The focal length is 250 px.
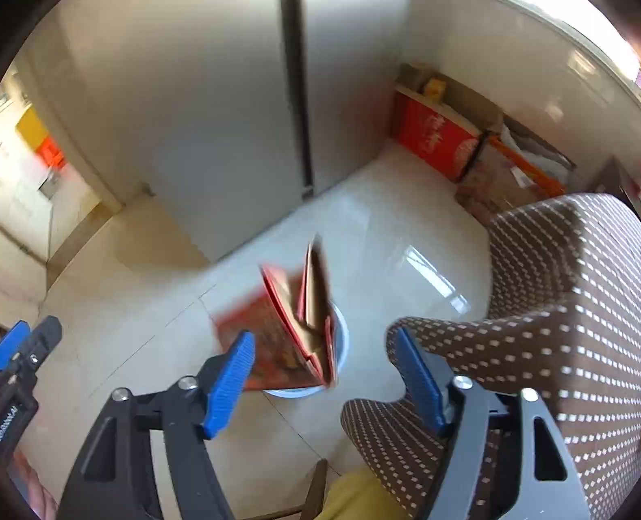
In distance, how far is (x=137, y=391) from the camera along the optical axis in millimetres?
637

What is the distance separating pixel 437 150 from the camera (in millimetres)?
993

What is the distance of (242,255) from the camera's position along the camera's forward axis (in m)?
0.880

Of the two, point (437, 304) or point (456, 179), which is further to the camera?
point (456, 179)

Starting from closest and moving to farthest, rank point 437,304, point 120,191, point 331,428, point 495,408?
1. point 495,408
2. point 331,428
3. point 437,304
4. point 120,191

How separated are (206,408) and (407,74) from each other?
1247 millimetres

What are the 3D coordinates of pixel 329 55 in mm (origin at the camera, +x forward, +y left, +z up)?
(497, -21, 546)

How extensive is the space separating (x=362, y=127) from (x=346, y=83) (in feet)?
0.779

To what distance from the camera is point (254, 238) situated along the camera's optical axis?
35.96 inches

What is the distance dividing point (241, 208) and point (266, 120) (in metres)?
0.291

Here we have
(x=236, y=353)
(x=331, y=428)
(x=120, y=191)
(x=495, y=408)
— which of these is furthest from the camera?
(x=120, y=191)

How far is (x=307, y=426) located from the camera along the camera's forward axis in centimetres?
61.9

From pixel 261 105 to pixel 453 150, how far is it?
33.17 inches

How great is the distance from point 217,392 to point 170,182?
0.590 metres

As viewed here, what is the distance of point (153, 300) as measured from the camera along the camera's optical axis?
2.627ft

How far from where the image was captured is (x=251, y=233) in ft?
2.856

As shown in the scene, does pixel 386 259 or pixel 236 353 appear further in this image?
pixel 386 259

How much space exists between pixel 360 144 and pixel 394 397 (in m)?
0.927

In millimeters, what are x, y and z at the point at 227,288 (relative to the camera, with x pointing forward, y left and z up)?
(824, 326, -97)

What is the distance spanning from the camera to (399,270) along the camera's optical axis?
0.849m

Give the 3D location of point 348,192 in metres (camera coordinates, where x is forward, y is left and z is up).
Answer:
(1.006, -0.117, 0.282)

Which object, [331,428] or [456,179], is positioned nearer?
[331,428]

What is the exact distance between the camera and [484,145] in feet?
2.378
